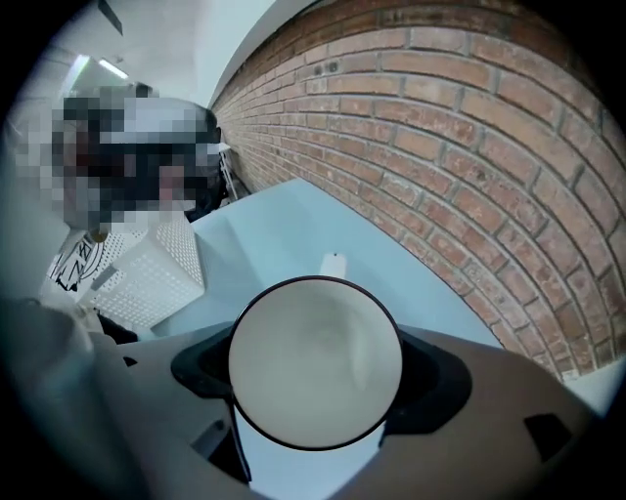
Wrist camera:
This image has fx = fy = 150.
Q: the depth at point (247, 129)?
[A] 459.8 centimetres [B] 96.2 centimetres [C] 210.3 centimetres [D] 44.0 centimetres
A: [B]
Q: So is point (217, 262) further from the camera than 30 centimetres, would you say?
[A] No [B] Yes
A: [B]
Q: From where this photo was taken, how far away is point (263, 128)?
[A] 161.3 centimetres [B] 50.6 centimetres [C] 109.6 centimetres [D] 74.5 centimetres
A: [D]
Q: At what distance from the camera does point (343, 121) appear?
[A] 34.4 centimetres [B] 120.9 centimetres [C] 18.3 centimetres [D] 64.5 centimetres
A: [A]
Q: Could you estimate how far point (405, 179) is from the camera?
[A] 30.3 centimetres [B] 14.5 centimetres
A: [A]
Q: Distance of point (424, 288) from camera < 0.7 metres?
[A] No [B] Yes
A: [B]
